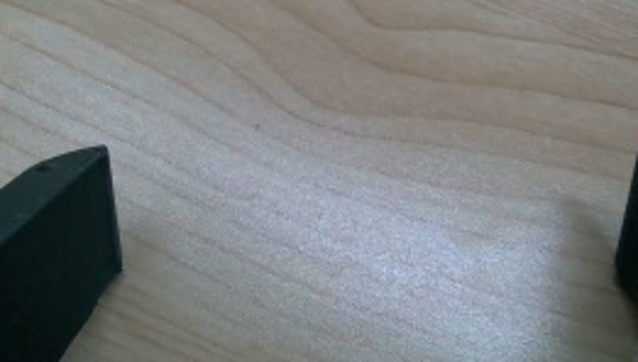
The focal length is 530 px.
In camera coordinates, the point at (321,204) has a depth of 10.5 cm.
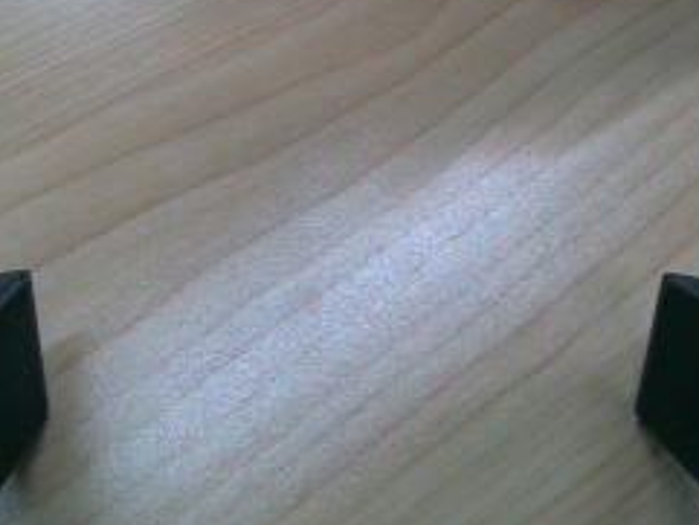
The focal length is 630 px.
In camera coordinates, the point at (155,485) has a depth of 9.3 cm.
